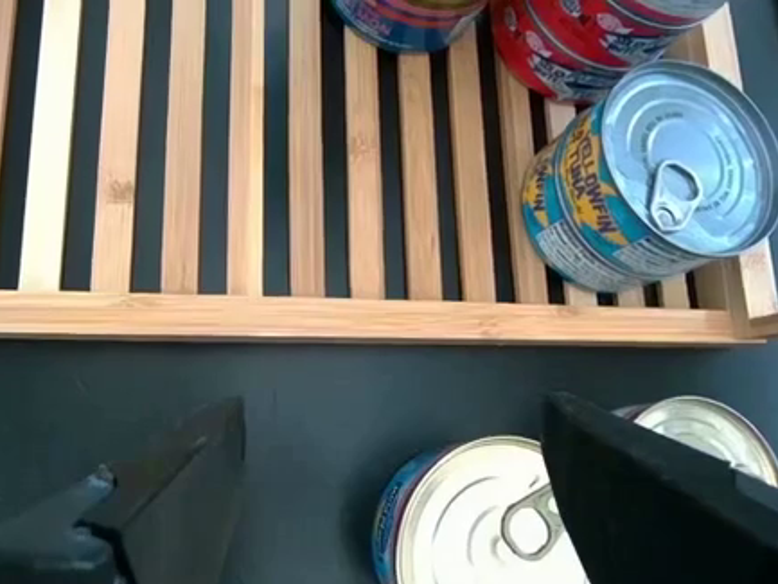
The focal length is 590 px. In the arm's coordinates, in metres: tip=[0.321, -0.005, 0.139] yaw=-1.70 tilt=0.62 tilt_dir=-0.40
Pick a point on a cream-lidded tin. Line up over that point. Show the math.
Cream-lidded tin: at (496, 538)
Where the gripper would land: (292, 448)
Gap right in the picture ≈ 0.074 m
Gap up in the picture ≈ -0.035 m
Picture right, in the arm's axes = (cos(yaw), sin(yaw)) = (cos(-1.70), sin(-1.70)) = (-0.129, -0.992)
Picture up, in the arm's axes = (-sin(yaw), cos(yaw)) = (0.992, -0.129)
Move = gap right × picture right + gap up × picture up = 0.074 × (-0.129, -0.992) + (-0.035) × (0.992, -0.129) = (-0.044, -0.069) m
New position = tip + move = (0.321, -0.005) + (-0.044, -0.069) = (0.277, -0.074) m
Length of the move = √((-0.044)² + (-0.069)²) = 0.082 m
Lined up before the move (within 0.02 m)? 0.082 ≥ 0.02, so no
